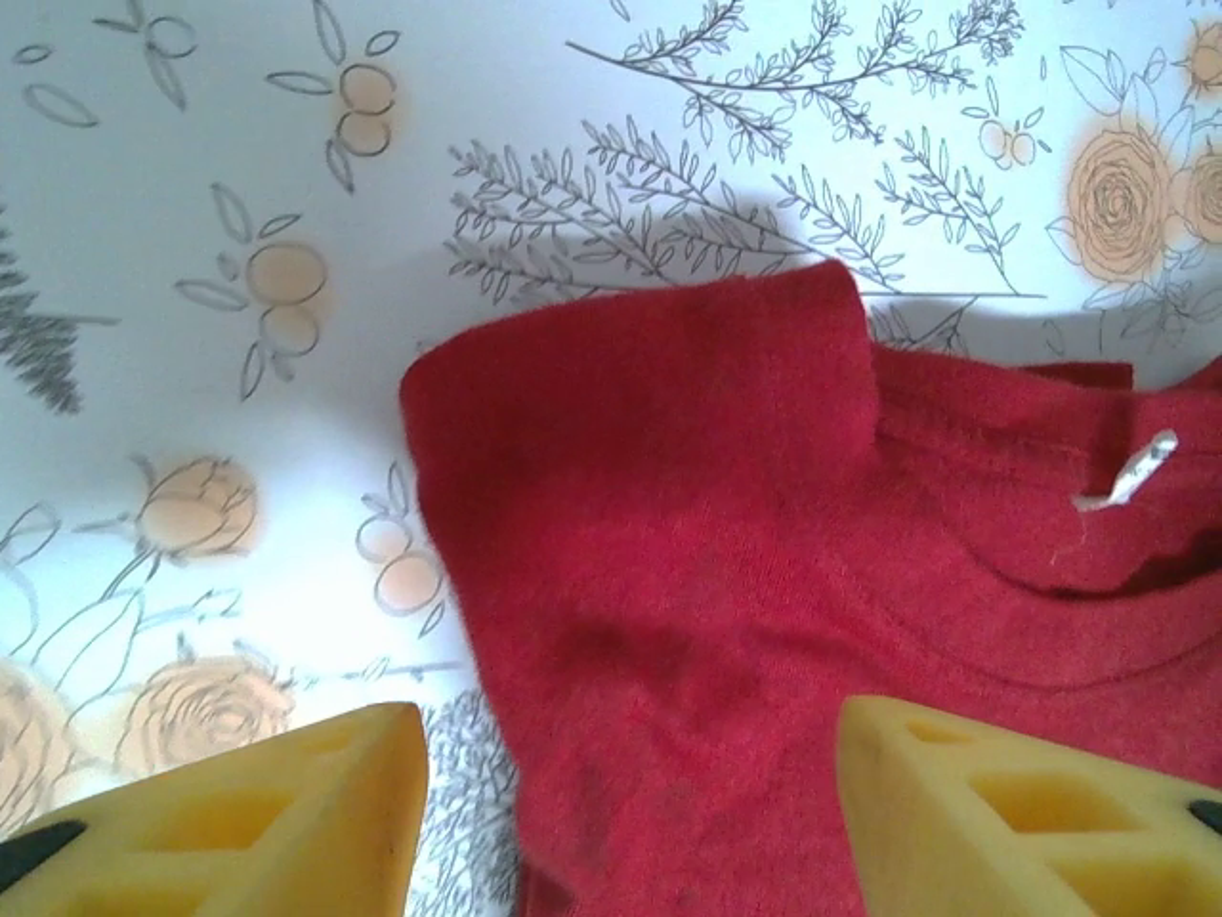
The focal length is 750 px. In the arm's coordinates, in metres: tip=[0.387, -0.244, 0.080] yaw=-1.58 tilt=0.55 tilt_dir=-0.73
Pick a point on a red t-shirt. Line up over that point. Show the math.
Red t-shirt: at (718, 516)
Where the gripper would land: (534, 636)
Gap right in the picture ~ 0.035 m
Gap up in the picture ~ 0.021 m
Picture right, in the arm's axes = (cos(yaw), sin(yaw)) = (cos(-1.58), sin(-1.58)) = (-0.009, -1.000)
Picture up, in the arm's axes = (-sin(yaw), cos(yaw)) = (1.000, -0.009)
Move = gap right * picture right + gap up * picture up = 0.035 * (-0.009, -1.000) + 0.021 * (1.000, -0.009) = (0.021, -0.035) m
Goal = tip + move = (0.387, -0.244) + (0.021, -0.035) = (0.408, -0.279) m
Distance to move = sqrt(0.021**2 + (-0.035)**2) = 0.041 m
Lined up before the move (within 0.02 m)? 0.041 >= 0.02, so no
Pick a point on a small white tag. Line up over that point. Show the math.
Small white tag: at (1138, 469)
Where the gripper would land: (534, 636)
Gap right in the picture ~ 0.142 m
Gap up in the picture ~ 0.026 m
Picture right, in the arm's axes = (cos(yaw), sin(yaw)) = (cos(-1.58), sin(-1.58)) = (-0.009, -1.000)
Picture up, in the arm's axes = (-sin(yaw), cos(yaw)) = (1.000, -0.009)
Move = gap right * picture right + gap up * picture up = 0.142 * (-0.009, -1.000) + 0.026 * (1.000, -0.009) = (0.025, -0.142) m
Goal = tip + move = (0.387, -0.244) + (0.025, -0.142) = (0.412, -0.386) m
Distance to move = sqrt(0.025**2 + (-0.142)**2) = 0.144 m
Lined up before the move (within 0.02 m)? 0.144 >= 0.02, so no
